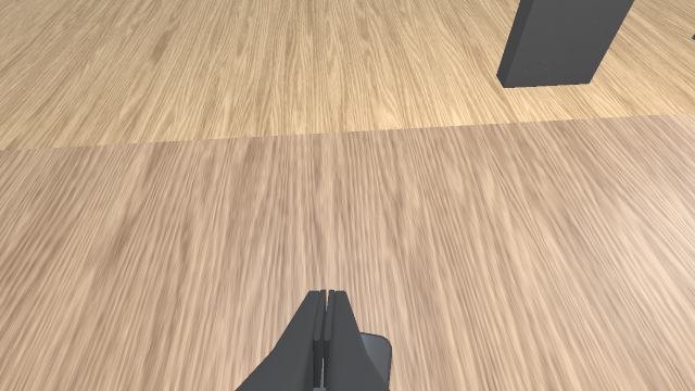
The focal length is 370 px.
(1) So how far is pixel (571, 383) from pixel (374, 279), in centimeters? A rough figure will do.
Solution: roughly 15 cm
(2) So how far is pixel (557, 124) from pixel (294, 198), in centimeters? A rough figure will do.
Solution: roughly 30 cm
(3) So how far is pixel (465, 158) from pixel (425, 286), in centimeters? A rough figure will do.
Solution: roughly 15 cm
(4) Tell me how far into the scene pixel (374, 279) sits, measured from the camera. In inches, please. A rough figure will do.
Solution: Looks like 11 in.
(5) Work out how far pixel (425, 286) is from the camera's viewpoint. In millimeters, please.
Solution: The depth is 285 mm.
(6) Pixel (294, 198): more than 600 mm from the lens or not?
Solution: No
